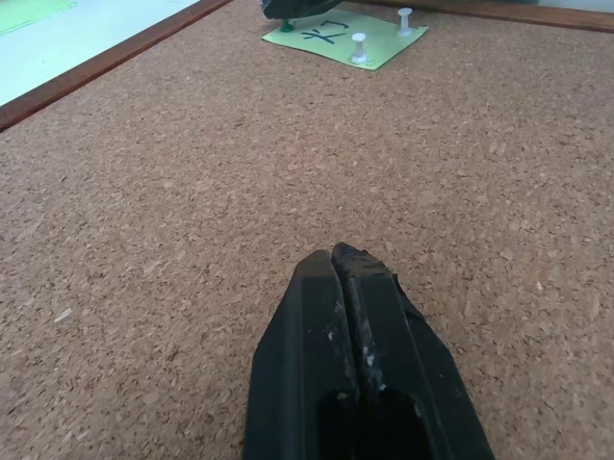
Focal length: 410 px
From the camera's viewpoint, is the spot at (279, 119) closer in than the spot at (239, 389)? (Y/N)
N
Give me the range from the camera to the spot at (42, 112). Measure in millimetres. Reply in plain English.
The range from the camera to the spot at (42, 112) is 184 millimetres.
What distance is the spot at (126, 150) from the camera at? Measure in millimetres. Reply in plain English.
From the viewpoint of this photo, the spot at (126, 150) is 158 millimetres away.
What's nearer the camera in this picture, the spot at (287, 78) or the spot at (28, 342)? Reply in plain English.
Measured from the camera, the closer of the spot at (287, 78) and the spot at (28, 342) is the spot at (28, 342).
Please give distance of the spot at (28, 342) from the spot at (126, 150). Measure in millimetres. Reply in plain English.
The estimated distance from the spot at (126, 150) to the spot at (28, 342) is 82 millimetres.
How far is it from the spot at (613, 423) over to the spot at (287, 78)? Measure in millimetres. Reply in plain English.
The spot at (287, 78) lies at a distance from the spot at (613, 423) of about 166 millimetres.
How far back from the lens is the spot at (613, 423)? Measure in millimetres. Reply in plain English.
The camera sees the spot at (613, 423) at a depth of 81 millimetres.
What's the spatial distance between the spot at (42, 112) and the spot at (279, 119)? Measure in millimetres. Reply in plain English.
A straight line from the spot at (42, 112) to the spot at (279, 119) would be 114 millimetres long.
